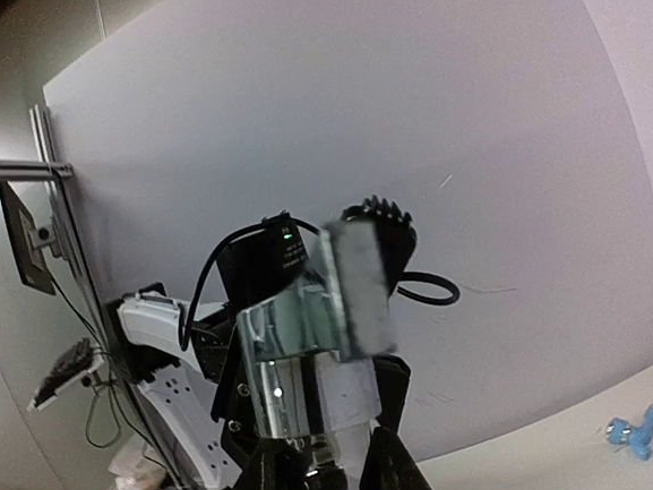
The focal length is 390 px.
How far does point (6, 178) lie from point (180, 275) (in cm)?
36.8

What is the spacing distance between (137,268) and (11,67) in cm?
116.3

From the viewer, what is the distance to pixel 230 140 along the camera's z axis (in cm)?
61.6

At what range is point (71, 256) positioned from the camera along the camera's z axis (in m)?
0.659

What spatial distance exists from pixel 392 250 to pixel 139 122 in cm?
63.2

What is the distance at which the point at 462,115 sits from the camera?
561 millimetres

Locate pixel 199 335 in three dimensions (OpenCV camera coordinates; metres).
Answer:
(-0.110, 0.078, 0.321)

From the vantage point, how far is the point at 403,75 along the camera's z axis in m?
0.565

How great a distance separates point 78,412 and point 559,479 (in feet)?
5.026

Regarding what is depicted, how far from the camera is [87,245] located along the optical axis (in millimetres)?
681

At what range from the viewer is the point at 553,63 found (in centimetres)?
52.6

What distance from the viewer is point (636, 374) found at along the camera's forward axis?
0.548 meters

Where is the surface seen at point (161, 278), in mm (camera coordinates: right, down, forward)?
(-300, 61, 664)

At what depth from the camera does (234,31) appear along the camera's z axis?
1.940ft

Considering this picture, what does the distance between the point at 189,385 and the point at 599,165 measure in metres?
0.731

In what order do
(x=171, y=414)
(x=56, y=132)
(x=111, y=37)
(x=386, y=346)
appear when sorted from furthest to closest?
(x=56, y=132)
(x=111, y=37)
(x=171, y=414)
(x=386, y=346)

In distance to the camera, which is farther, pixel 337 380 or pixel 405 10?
pixel 405 10

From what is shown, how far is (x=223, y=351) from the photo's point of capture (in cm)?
29.1

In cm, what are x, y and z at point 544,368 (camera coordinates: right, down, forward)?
(38.1, 21.4, 58.5)

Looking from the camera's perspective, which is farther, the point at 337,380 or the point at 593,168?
the point at 593,168

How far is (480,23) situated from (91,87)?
28.75 inches

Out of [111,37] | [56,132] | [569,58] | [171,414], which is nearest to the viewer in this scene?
[171,414]

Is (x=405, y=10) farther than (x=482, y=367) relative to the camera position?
No
